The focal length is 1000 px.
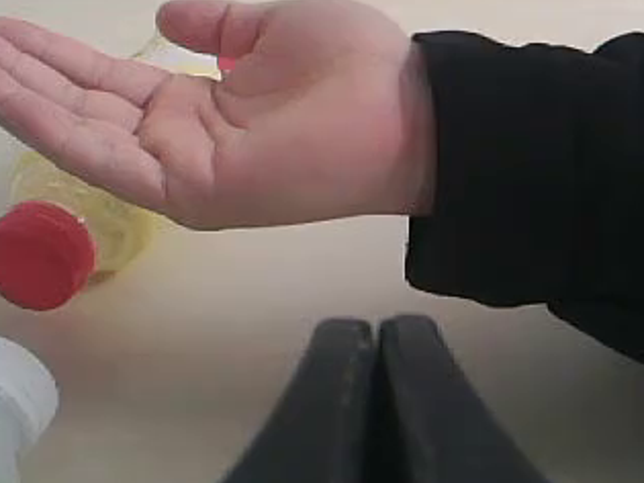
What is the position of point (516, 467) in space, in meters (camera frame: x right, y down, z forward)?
(0.016, 0.018, 0.086)

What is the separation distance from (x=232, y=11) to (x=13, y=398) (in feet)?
0.44

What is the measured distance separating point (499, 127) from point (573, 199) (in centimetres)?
2.8

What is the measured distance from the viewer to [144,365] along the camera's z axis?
0.40 metres

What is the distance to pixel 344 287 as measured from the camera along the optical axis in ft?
1.40

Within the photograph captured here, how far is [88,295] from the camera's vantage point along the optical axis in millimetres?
430

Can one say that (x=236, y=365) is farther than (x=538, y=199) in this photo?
Yes

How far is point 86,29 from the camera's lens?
629 millimetres

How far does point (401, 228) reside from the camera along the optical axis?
0.46m

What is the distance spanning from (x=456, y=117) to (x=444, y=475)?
0.20 meters

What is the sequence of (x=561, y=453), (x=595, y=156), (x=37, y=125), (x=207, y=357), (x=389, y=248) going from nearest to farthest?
(x=595, y=156) < (x=37, y=125) < (x=561, y=453) < (x=207, y=357) < (x=389, y=248)

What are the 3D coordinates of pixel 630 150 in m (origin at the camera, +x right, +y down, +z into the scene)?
(0.083, -0.024, 0.267)

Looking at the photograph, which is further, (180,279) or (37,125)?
(180,279)

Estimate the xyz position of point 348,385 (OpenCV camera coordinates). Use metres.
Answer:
(0.003, 0.014, 0.100)

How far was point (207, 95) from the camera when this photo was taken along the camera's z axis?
311 mm

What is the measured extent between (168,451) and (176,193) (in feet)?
0.38

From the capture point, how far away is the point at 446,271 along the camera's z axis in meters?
0.29

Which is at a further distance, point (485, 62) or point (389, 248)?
point (389, 248)

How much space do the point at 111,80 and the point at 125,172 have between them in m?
0.05

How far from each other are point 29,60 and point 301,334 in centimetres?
15.3

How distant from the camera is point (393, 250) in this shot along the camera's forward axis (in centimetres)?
44.4

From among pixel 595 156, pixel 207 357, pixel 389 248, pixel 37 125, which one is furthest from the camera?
pixel 389 248

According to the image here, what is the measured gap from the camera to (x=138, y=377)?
1.290 ft
